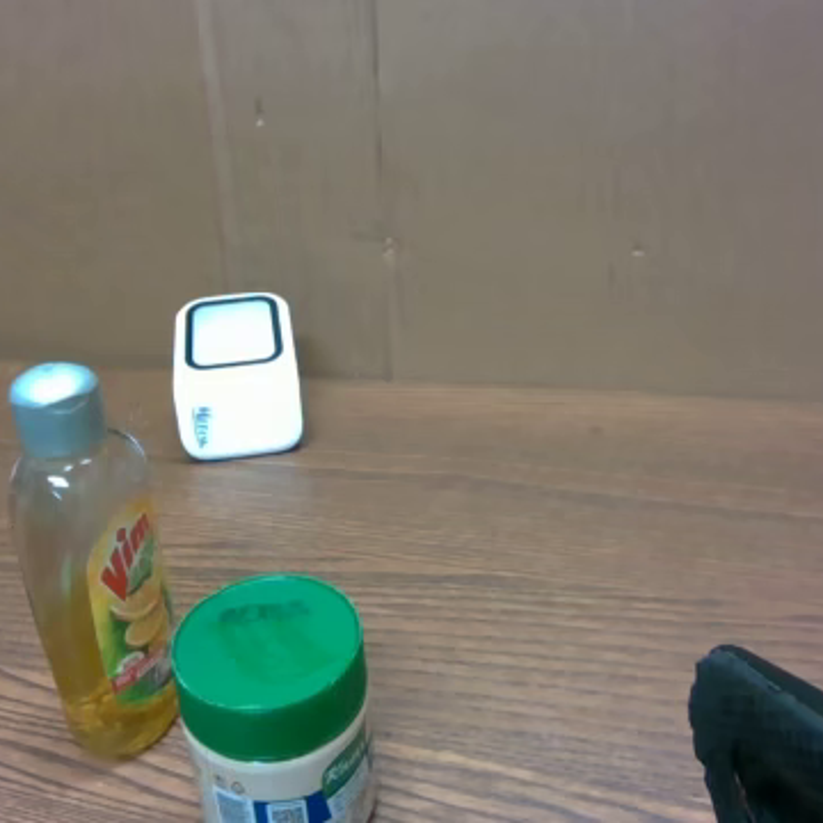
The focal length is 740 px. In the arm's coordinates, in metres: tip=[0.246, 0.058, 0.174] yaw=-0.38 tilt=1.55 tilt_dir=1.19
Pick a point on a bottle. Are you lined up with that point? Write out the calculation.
Bottle: at (83, 524)
Spot straight below the gripper: below the picture
Offset right in the picture ≈ -0.100 m
Offset up in the picture ≈ 0.155 m
Picture right, in the arm's axes = (cos(yaw), sin(yaw)) = (cos(-0.38), sin(-0.38)) = (0.929, -0.371)
Picture up, in the arm's axes = (-sin(yaw), cos(yaw)) = (0.371, 0.929)
Move = offset right × picture right + offset up × picture up = -0.100 × (0.929, -0.371) + 0.155 × (0.371, 0.929) = (-0.035, 0.181) m
Goal = tip + move = (0.246, 0.058) + (-0.035, 0.181) = (0.211, 0.239) m
Distance to move = √((-0.035)² + 0.181²) = 0.184 m
Lined up (within 0.02 m)? 0.184 ≥ 0.02, so no
